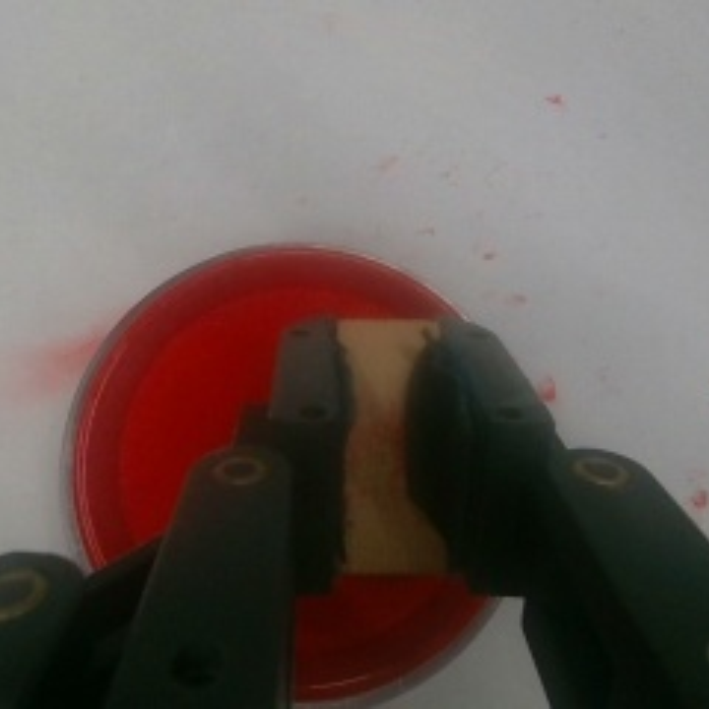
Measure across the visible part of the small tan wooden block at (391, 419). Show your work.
Physical span ~ 3.5 cm
Endpoints: (389, 322), (395, 570)
Apparent span = sqrt((395 - 389)**2 + (570 - 322)**2) = 248 px
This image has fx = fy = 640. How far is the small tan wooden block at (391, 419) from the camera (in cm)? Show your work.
Depth = focal length * physical span / apparent span = 640 * 3.5 / 248 = 9.0 cm
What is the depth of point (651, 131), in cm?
15.4
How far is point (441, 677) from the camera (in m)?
0.113
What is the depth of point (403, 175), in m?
0.143
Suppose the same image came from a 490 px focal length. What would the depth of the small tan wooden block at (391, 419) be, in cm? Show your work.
Depth = focal length * physical span / apparent span = 490 * 3.5 / 248 = 6.9 cm
